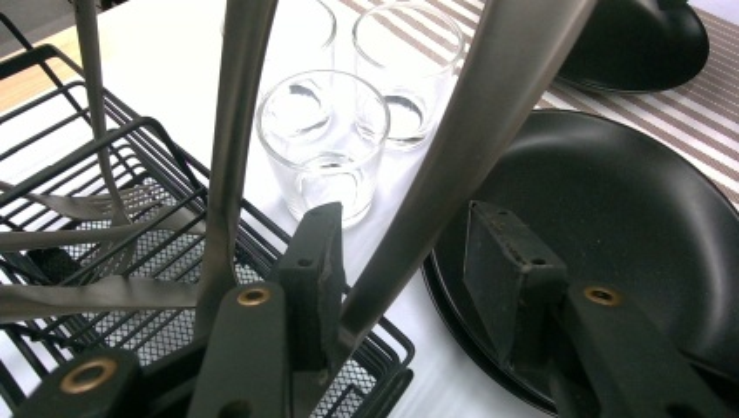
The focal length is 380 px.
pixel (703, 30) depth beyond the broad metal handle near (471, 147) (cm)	29.4
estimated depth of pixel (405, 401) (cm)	21.9
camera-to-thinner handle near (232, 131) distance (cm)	11.5
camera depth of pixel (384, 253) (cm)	8.1
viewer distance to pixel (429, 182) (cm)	7.2
